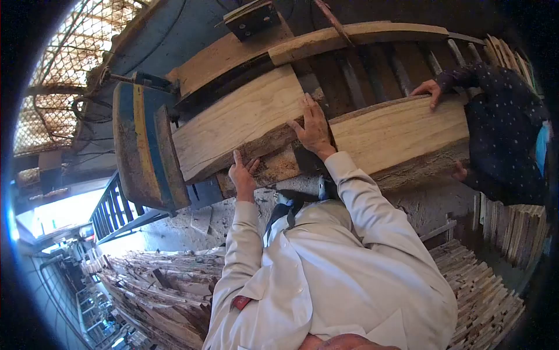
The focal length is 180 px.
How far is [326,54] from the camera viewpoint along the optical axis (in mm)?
477

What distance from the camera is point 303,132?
48.5cm

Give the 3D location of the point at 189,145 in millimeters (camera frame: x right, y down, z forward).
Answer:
(-369, -148, 606)

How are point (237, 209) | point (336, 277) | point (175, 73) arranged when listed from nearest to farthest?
point (336, 277) → point (237, 209) → point (175, 73)

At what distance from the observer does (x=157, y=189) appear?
45.7 centimetres

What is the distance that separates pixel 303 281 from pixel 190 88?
77.2 centimetres

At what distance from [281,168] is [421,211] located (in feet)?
4.948

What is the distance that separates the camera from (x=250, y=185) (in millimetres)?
536

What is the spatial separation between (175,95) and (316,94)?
591 mm

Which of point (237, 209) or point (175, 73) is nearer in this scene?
point (237, 209)

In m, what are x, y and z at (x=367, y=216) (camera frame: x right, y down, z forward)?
(0.190, 0.075, 0.376)

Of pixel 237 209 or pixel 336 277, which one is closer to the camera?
pixel 336 277

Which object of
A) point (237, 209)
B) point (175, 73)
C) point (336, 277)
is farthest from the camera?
point (175, 73)

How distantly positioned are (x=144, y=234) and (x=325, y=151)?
3356 mm

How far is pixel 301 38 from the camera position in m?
0.403

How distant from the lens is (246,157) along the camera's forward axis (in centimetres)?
58.3

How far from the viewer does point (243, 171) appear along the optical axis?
1.785ft

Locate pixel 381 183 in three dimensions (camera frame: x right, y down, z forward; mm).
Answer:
(307, -1, 508)

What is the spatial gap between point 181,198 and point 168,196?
4.8 centimetres

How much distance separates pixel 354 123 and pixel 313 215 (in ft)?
1.008

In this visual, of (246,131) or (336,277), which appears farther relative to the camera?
(246,131)

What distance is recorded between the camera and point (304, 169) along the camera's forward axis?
148.5 centimetres

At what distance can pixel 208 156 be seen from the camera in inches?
23.00
